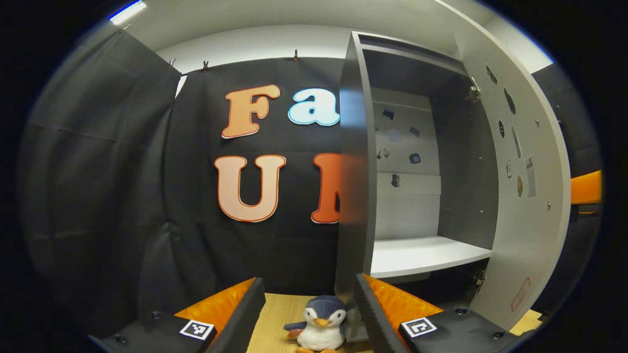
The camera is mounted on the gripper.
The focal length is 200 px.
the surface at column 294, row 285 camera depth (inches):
27.0
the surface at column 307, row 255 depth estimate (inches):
27.4
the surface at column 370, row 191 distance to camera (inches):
12.1
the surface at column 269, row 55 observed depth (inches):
36.6
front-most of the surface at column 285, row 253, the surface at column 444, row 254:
surface at column 444, row 254
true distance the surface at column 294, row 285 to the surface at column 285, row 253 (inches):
6.8
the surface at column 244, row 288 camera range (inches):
4.5
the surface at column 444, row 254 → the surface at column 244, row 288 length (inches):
17.2
